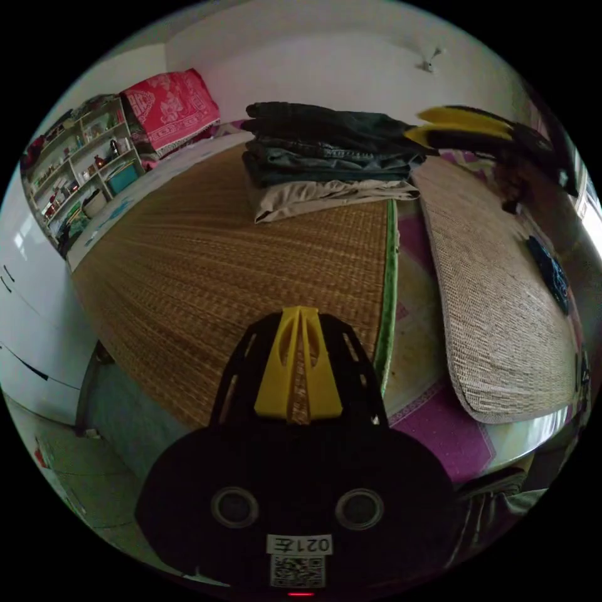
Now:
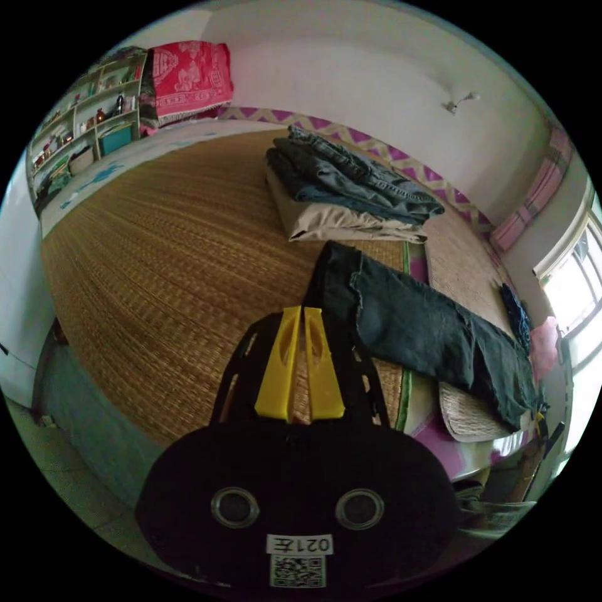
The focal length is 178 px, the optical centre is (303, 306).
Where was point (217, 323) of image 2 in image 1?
[193, 298]
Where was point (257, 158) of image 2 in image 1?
[239, 164]
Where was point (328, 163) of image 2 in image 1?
[278, 149]
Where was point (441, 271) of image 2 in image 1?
[445, 223]
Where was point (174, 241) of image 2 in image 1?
[170, 247]
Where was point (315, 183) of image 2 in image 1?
[275, 168]
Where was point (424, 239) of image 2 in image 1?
[417, 193]
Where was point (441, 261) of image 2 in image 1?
[444, 214]
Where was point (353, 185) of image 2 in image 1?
[310, 159]
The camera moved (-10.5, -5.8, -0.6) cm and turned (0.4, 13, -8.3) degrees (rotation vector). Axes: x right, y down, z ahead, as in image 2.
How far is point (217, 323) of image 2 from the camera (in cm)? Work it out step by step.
Match in image 1: (193, 298)
Lens distortion: too large to triangulate
Depth by eye ≈ 19.9 cm
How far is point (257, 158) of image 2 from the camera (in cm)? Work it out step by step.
Match in image 1: (239, 164)
Lens distortion: too large to triangulate
Depth by eye ≈ 49.4 cm
